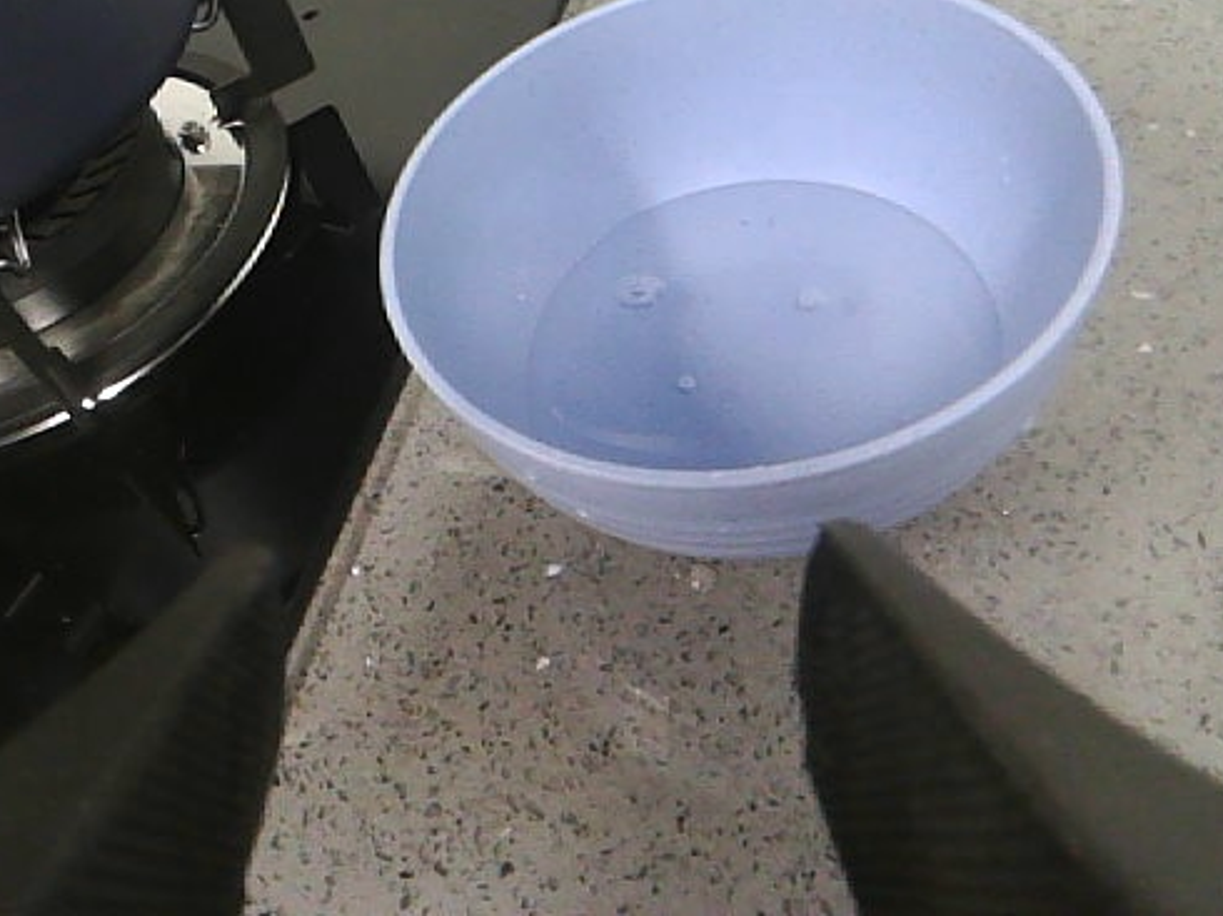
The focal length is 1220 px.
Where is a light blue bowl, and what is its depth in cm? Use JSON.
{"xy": [745, 260], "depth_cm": 31.3}
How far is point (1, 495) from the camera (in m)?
0.333
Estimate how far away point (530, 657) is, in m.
0.271
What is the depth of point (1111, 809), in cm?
6.9
